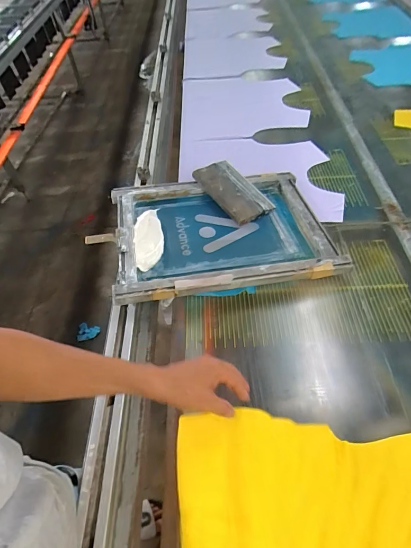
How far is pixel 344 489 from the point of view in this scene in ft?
1.70

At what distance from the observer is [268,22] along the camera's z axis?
166.2 cm

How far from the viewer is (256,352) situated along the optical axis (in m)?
0.69

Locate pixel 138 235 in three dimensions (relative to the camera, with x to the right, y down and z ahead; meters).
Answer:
(-0.157, -0.090, 0.805)

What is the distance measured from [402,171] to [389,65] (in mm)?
658

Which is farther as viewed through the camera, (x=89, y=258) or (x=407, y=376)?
(x=89, y=258)

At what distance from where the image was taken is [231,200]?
35.32 inches

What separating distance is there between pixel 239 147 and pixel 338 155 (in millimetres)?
323

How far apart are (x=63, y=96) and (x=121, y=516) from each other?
273.4cm

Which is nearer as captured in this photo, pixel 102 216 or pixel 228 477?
pixel 228 477

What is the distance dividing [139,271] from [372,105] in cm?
108.4

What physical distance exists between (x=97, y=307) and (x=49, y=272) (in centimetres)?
32.7

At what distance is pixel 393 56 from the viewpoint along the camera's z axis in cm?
133.4

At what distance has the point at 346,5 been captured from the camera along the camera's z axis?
1.81 metres

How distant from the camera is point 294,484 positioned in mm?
493

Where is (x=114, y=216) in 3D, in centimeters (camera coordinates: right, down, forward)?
(-51.4, -32.3, 192.7)

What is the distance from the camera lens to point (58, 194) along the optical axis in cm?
207.2

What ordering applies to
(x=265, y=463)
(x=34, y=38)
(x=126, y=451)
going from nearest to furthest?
(x=265, y=463)
(x=126, y=451)
(x=34, y=38)

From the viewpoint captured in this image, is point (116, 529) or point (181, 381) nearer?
point (181, 381)

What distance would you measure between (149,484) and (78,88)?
2567mm

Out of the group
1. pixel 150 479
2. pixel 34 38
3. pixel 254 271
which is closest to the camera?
pixel 254 271

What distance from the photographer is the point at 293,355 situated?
2.232 ft

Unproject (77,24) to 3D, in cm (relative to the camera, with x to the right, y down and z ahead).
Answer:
(-79.8, -155.2, 212.9)
